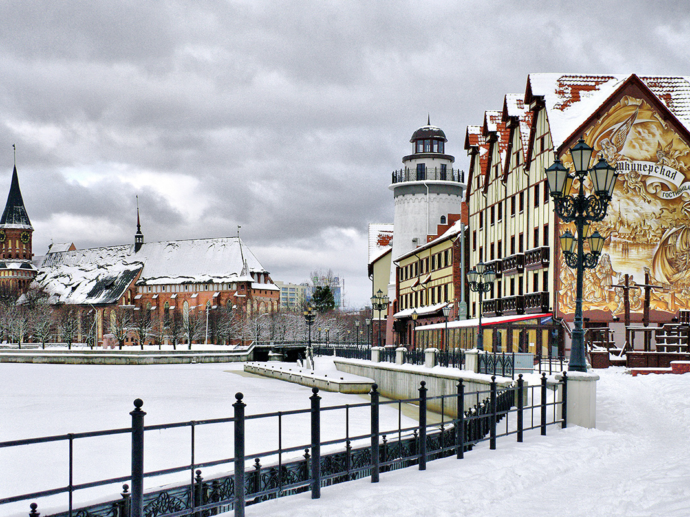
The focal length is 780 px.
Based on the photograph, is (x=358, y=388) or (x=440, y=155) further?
(x=440, y=155)

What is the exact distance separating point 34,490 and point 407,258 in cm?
5537

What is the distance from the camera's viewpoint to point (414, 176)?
75.0 metres

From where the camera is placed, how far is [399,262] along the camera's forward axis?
72345 mm

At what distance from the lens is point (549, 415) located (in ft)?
59.7

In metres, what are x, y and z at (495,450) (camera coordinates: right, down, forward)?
(2.44, 3.11, 12.60)

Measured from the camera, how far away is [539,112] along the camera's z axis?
4254cm

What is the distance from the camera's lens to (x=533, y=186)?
4288 centimetres

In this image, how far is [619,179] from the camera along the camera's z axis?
3915cm

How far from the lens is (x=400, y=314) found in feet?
227

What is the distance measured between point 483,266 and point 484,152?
63.6 ft

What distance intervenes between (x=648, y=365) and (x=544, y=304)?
477 inches

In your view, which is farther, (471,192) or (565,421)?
(471,192)

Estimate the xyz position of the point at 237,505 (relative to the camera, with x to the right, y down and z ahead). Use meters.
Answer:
(-1.14, 2.61, 8.19)

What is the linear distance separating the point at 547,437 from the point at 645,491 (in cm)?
413

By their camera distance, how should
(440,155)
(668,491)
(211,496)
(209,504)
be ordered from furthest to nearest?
(440,155), (211,496), (668,491), (209,504)

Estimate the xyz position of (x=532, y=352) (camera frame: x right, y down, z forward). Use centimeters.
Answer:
(890, 447, 3699)

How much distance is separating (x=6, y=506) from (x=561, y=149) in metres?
31.5

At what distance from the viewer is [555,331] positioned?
36.8m

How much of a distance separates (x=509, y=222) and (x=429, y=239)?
67.5ft

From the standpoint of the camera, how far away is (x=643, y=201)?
39721 mm

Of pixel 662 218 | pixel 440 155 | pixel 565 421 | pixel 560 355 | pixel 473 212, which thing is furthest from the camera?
pixel 440 155

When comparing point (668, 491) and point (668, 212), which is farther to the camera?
point (668, 212)
